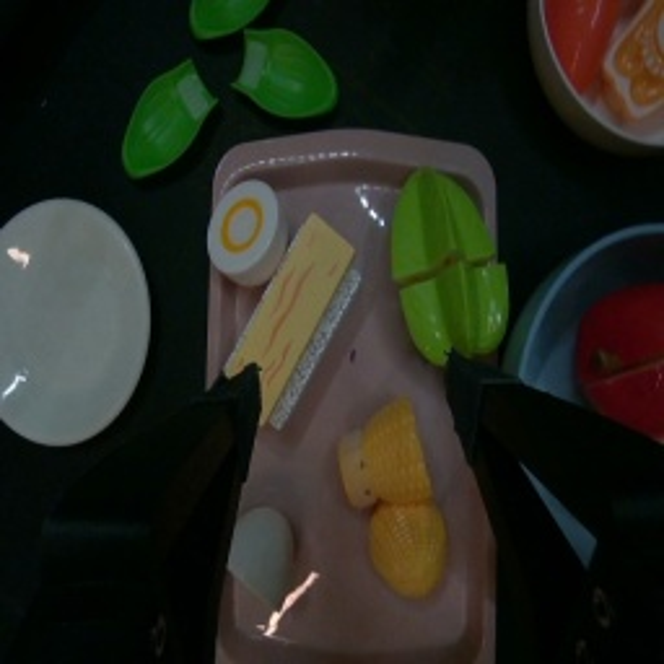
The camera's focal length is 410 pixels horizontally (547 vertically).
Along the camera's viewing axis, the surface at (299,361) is 20.2 centimeters out.
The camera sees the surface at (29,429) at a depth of 22.6 centimeters.
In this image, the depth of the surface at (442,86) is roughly 23.5 centimeters.
